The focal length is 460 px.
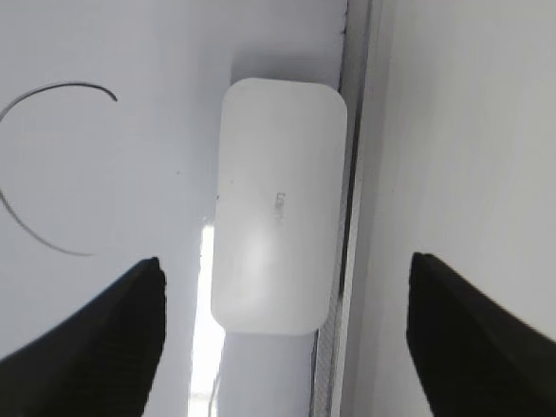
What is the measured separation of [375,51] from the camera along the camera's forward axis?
0.808ft

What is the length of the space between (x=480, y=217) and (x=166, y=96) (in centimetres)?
18.6

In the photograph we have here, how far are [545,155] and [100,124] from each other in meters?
0.244

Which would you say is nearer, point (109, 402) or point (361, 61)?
point (109, 402)

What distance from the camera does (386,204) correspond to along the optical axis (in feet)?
0.859

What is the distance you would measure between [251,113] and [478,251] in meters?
0.152

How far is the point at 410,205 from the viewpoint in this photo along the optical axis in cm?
26.2

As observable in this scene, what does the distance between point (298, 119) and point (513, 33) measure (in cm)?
12.6

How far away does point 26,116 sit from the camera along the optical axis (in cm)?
24.3

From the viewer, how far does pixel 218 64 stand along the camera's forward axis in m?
0.240

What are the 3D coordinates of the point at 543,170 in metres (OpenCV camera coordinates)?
(0.150, -0.022, 0.261)

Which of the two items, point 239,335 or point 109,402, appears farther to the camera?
point 239,335

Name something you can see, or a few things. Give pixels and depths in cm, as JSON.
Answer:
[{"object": "rail", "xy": [355, 122], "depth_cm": 24.3}]

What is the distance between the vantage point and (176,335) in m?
0.267

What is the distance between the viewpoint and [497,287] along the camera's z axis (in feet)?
0.895

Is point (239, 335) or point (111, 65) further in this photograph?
point (239, 335)

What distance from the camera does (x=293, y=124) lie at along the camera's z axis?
0.244 m

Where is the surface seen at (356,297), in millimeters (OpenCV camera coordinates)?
(45, 51, 270)
